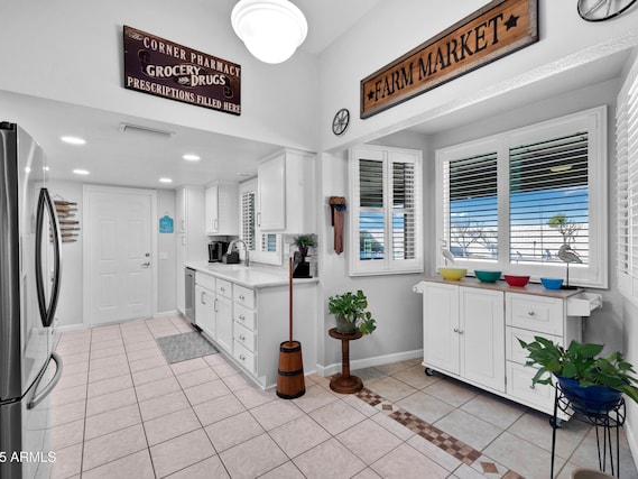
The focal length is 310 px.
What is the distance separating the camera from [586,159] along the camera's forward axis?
2.34 m

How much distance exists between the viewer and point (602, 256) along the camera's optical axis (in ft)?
7.40

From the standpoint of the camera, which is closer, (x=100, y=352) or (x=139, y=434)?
(x=139, y=434)

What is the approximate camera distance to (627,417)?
2.02m

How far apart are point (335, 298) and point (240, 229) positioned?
7.96 ft

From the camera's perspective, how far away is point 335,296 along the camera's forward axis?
9.99 ft

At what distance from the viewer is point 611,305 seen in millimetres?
2215

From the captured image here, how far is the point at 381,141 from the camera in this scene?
10.7ft

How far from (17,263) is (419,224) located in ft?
10.3

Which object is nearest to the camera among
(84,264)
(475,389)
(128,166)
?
(475,389)

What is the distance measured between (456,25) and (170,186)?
480cm

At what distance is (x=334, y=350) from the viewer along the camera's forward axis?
3.08 meters

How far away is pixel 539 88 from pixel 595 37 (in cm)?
132

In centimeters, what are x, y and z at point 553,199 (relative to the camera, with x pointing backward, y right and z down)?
(-254, 197, -34)

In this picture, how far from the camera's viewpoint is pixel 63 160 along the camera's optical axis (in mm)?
3523

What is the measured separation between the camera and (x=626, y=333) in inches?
80.8

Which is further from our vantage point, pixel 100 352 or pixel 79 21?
pixel 100 352

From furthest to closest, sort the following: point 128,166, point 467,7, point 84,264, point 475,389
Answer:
point 84,264 → point 128,166 → point 475,389 → point 467,7

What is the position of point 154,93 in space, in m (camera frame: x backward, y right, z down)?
(-2.24, -1.13, -1.01)

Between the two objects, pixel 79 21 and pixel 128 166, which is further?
pixel 128 166

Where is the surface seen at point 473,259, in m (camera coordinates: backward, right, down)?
(-3.11, 1.57, 0.21)

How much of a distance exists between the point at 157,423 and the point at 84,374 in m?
1.44

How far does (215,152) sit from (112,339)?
3.01 metres
